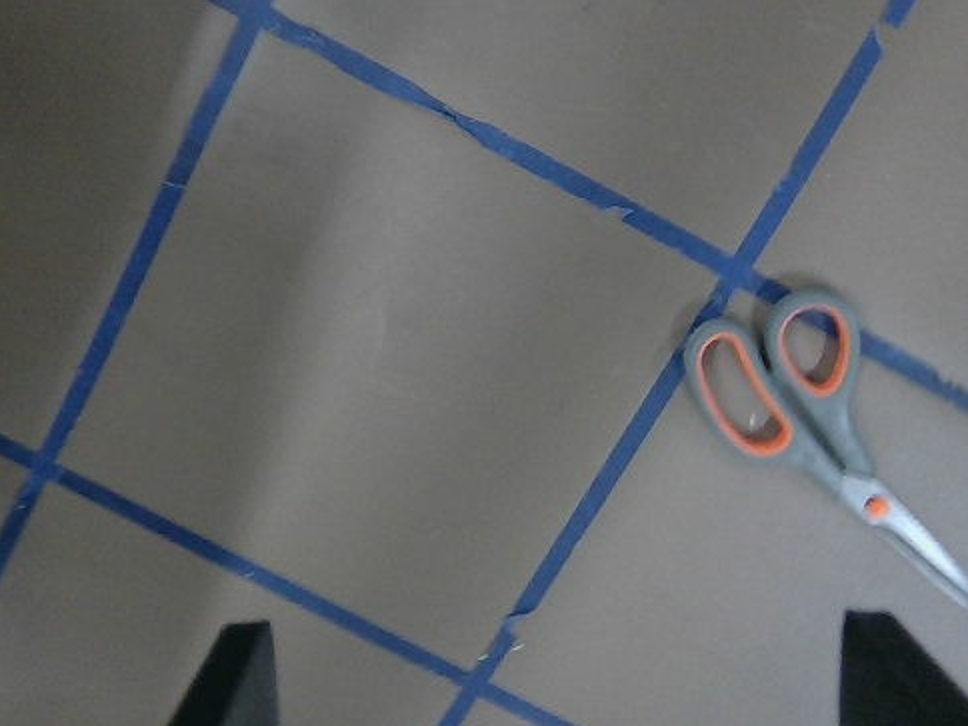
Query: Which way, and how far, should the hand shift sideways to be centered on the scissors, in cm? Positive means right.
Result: +13.6
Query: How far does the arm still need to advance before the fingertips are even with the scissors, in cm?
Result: 26.3
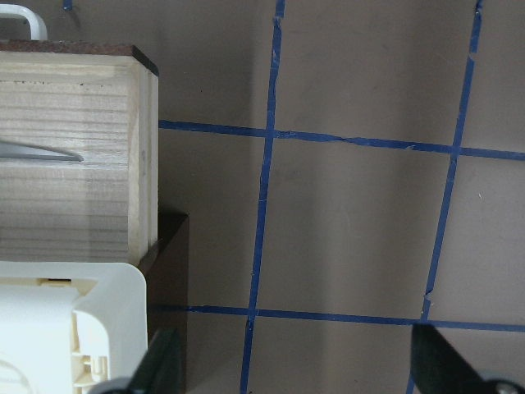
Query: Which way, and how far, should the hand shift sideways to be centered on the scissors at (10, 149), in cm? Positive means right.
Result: -24.4
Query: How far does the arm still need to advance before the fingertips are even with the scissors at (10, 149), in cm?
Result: 19.5
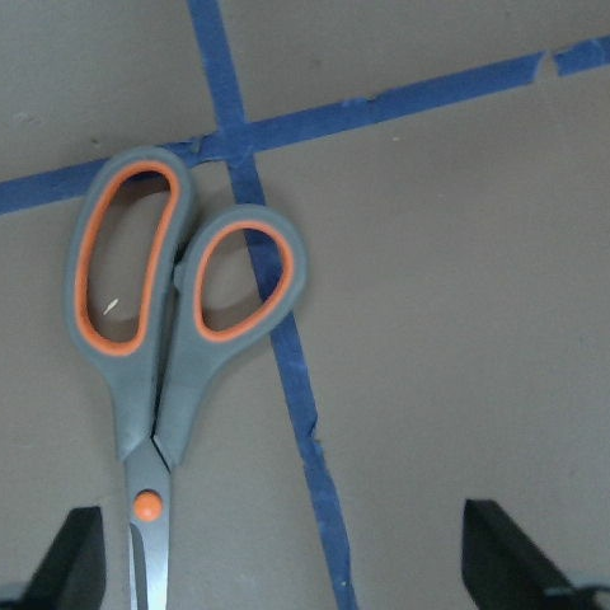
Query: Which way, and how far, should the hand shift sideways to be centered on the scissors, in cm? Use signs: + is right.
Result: -3.9
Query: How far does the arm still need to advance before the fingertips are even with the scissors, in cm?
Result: 4.2
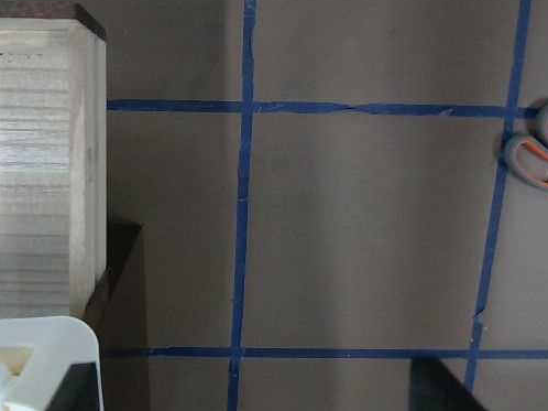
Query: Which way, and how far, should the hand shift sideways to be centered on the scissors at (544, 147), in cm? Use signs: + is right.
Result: +29.2
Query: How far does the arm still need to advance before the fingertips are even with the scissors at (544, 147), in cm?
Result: 31.8
